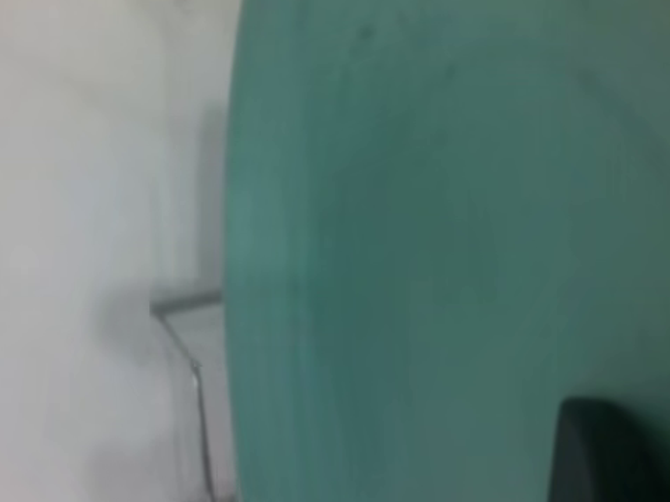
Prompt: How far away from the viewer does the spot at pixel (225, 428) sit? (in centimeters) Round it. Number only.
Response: 35

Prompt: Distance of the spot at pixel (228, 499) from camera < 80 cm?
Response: Yes

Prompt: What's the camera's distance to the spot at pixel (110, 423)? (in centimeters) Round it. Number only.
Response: 34

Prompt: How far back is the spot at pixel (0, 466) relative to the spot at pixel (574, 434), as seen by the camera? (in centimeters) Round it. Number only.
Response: 21

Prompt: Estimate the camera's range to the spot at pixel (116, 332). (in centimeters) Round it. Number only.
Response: 34

